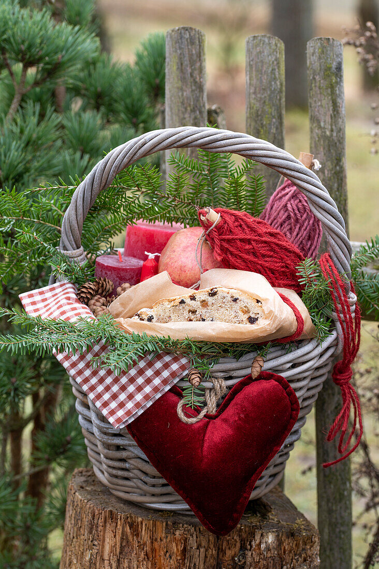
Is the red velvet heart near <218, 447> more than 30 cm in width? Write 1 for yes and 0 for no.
0
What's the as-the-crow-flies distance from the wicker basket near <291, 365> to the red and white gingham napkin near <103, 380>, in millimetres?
About 223 mm, straight-line.
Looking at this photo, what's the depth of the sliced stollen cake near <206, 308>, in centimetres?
Close to 83.8 cm.
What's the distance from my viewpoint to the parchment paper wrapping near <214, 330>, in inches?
The depth is 31.8 in.
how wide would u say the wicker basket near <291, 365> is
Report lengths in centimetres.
Just about 34.3 cm.
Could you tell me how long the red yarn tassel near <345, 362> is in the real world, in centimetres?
It comes to about 24.2 cm.
